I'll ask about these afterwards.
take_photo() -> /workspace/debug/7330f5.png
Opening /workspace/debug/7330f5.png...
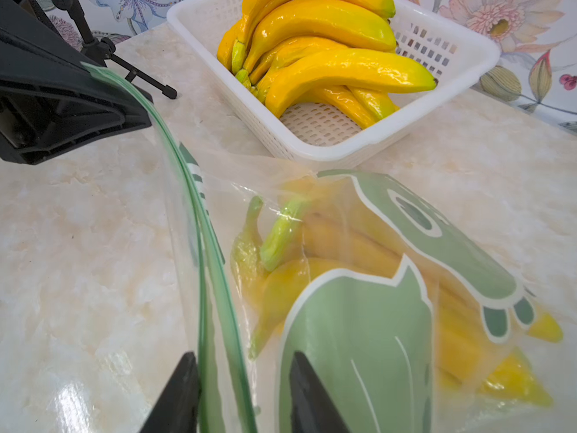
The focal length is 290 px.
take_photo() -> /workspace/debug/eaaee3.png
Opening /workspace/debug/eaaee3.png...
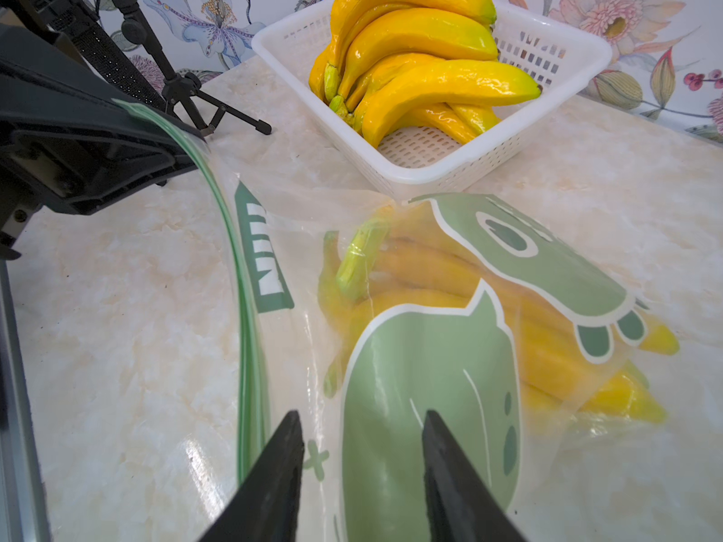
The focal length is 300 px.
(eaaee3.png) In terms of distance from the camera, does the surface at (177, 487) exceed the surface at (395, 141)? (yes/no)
no
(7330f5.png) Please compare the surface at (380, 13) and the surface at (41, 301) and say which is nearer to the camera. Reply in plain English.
Looking at the surface at (380, 13) and the surface at (41, 301), what sits nearer the lens is the surface at (41, 301).
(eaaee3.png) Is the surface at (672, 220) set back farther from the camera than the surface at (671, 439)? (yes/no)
yes
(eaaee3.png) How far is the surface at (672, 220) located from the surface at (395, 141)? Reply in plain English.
Measured point to point, the surface at (672, 220) and the surface at (395, 141) are 307 millimeters apart.
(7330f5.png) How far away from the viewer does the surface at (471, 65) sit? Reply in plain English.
The camera sees the surface at (471, 65) at a depth of 346 millimeters.
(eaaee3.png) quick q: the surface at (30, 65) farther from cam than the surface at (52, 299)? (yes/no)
no
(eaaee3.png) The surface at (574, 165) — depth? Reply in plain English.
Along the camera's viewing axis, the surface at (574, 165) is 348 millimeters out.
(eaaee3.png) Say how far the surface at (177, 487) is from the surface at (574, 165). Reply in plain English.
In the real scene, the surface at (177, 487) and the surface at (574, 165) are separated by 493 millimeters, point to point.
